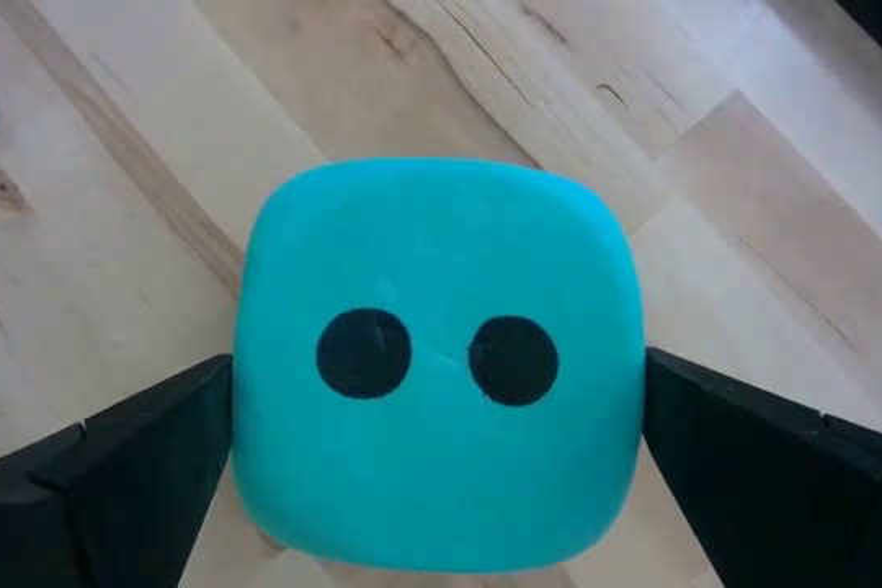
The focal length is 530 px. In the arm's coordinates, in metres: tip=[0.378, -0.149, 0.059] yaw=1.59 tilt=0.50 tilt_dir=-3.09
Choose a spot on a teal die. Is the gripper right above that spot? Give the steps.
Teal die: pixel (438, 353)
Spot straight below the gripper: (448, 381)
Gap right in the image ≈ -0.003 m
Gap up in the image ≈ 0.005 m
Image right, in the arm's axes = (cos(yaw), sin(yaw)) = (cos(1.59), sin(1.59)) = (-0.019, 1.000)
Image up, in the arm's axes = (-sin(yaw), cos(yaw)) = (-1.000, -0.019)
Move = gap right × image right + gap up × image up = -0.003 × (-0.019, 1.000) + 0.005 × (-1.000, -0.019) = (-0.005, -0.003) m
Goal = tip + move = (0.378, -0.149) + (-0.005, -0.003) = (0.373, -0.152) m
Distance to move = √((-0.005)² + (-0.003)²) = 0.006 m
Lined up (within 0.02 m)? 0.006 < 0.02, so yes
